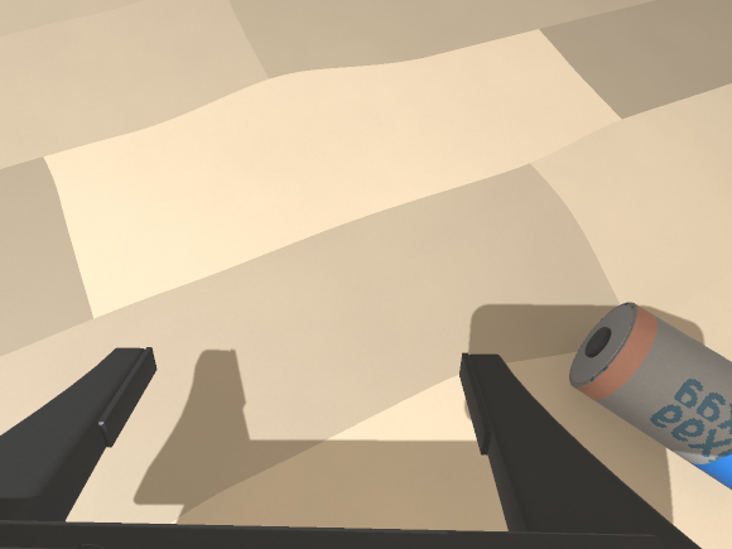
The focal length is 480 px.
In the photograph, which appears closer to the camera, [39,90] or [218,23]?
[39,90]

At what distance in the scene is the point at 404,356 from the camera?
13.0 centimetres

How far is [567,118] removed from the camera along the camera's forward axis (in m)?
0.17

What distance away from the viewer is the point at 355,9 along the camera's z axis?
0.609 feet

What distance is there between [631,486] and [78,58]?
0.21 meters

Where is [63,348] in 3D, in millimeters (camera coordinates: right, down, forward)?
(-76, 19, 119)

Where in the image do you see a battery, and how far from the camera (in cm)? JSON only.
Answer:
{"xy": [673, 393], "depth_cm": 11.0}

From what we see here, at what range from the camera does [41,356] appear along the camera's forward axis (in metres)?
0.12

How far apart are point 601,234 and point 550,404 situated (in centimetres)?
6.0

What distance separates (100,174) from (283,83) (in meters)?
0.07

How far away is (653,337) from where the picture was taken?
0.369 feet

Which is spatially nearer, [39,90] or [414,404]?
[414,404]

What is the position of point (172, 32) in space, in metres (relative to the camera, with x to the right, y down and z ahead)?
(-0.069, -0.087, 0.168)

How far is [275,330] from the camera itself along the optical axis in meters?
0.13

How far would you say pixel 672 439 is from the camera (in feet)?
0.38

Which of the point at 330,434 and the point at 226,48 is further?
the point at 226,48

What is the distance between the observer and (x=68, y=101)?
0.15 m

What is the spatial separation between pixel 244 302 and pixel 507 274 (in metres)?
0.08
